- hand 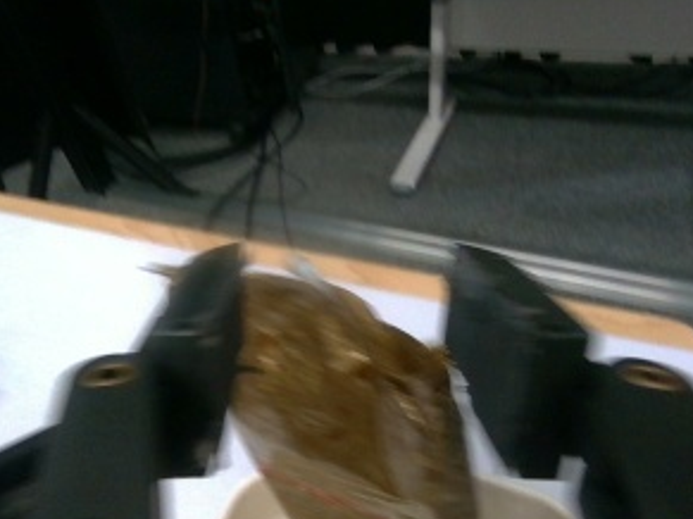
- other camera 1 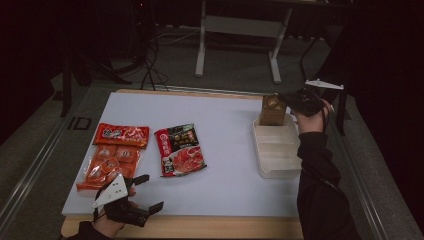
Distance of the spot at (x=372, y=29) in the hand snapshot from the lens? 2.06 metres
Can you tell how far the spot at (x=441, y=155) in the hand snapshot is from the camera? 1.60 metres
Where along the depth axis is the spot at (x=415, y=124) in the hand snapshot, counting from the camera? 1.73 metres
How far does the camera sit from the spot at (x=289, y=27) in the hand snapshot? 1.54 metres
